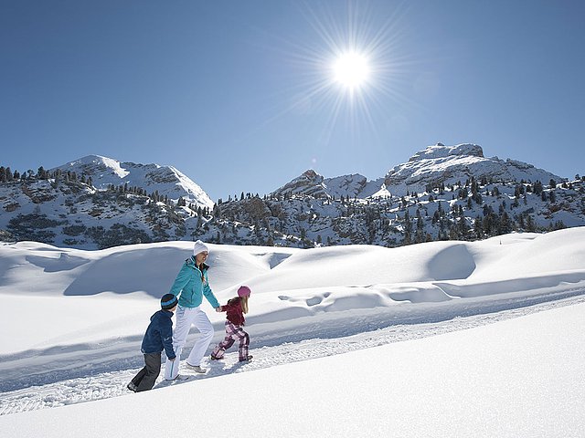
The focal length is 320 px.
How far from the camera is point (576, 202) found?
65562 mm

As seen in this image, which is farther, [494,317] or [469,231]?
[469,231]

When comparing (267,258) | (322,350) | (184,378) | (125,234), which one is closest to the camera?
(184,378)

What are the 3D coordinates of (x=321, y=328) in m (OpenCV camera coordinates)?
(0.65, 2.46, 7.15)

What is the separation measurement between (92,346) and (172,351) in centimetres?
259

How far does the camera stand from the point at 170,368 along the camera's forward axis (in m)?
4.80

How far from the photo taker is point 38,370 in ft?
17.7

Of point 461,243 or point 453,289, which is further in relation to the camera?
point 461,243

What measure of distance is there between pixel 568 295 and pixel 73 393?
1175cm

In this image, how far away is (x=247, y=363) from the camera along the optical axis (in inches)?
214

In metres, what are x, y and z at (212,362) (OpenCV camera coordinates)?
(-1.42, 2.56, 5.64)

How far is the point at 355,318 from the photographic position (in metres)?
7.57

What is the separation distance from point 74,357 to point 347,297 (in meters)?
5.94

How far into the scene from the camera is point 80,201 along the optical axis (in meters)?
57.8

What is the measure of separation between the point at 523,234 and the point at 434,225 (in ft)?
137

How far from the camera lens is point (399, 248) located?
17172 millimetres

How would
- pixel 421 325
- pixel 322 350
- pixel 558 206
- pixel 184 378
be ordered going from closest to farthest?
pixel 184 378 < pixel 322 350 < pixel 421 325 < pixel 558 206

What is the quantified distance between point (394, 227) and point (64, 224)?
6145 centimetres

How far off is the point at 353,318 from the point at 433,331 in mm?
1764

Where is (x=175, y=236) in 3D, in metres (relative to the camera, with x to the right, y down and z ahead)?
(-19.21, 2.92, 51.81)

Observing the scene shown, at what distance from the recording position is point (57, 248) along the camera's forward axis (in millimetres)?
19391

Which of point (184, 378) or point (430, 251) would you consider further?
point (430, 251)

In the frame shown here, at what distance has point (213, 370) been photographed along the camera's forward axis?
17.3 ft
